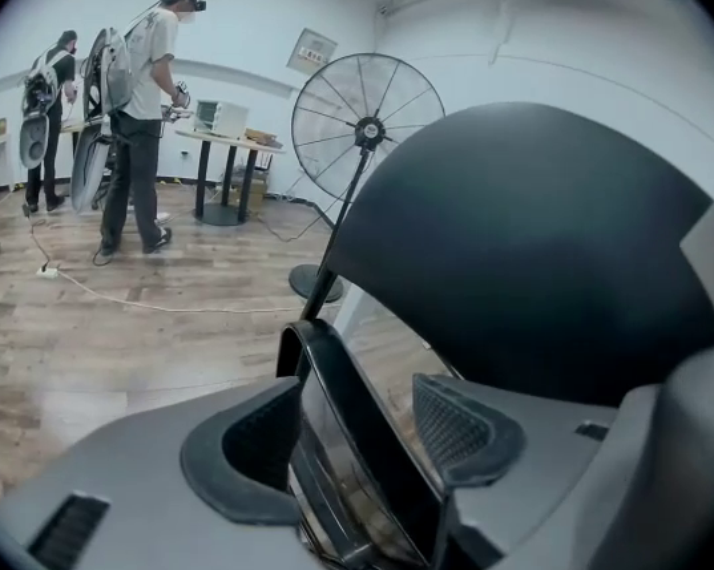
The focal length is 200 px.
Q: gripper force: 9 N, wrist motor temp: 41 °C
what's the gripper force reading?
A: The gripper force reads 9 N.
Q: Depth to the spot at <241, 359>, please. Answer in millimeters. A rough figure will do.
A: approx. 826 millimeters
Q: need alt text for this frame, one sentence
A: Fisheye wrist view of a gripper in a white-walled room, with two people wearing bulky backpack rigs in the background.
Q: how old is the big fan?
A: Can't tell from a photo.
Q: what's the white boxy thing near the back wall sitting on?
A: It's on top of the table with the black legs.
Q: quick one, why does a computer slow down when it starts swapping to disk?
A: Disk is much slower than RAM, so the CPU waits while memory pages get moved back and forth.
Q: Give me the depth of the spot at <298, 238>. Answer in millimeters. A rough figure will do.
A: approx. 1982 millimeters
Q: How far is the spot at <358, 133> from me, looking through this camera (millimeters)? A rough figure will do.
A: approx. 889 millimeters
